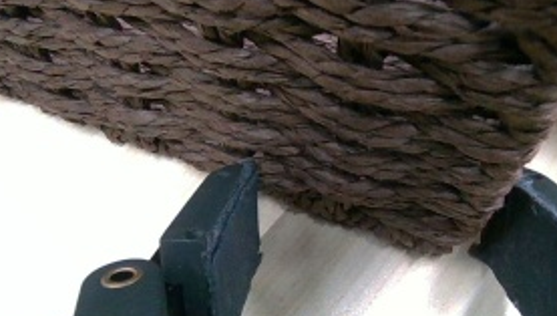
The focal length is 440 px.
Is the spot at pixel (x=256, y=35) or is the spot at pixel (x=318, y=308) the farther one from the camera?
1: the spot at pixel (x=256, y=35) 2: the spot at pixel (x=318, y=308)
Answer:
2
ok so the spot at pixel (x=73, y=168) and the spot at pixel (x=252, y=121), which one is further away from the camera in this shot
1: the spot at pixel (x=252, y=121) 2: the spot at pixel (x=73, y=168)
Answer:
2
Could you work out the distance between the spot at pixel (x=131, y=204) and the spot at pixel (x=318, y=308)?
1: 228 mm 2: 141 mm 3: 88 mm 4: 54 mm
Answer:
4
